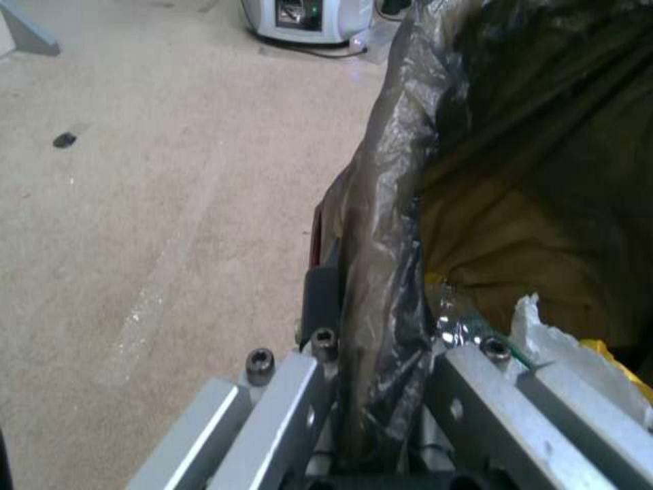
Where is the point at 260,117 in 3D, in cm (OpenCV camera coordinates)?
(-13.3, -20.1, 68.0)

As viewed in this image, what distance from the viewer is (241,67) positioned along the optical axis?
2.664 feet

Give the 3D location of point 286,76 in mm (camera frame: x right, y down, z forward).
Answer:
(-93, -313, 804)

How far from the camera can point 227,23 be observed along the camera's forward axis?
0.970 meters

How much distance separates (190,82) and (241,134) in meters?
0.211

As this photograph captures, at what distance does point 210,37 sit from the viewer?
90.1 centimetres

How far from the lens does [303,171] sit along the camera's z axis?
583 mm

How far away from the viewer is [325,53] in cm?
89.6

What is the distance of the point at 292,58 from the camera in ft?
2.823

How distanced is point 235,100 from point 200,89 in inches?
3.51

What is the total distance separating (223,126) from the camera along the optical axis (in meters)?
0.650

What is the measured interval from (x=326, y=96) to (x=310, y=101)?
0.042 meters

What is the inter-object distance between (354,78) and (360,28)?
0.664 ft

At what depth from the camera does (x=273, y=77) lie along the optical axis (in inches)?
31.20

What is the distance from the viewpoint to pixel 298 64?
2.764ft

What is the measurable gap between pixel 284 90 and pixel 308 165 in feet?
0.768

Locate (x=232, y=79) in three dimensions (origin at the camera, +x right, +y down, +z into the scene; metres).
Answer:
(-0.216, -0.294, 0.770)
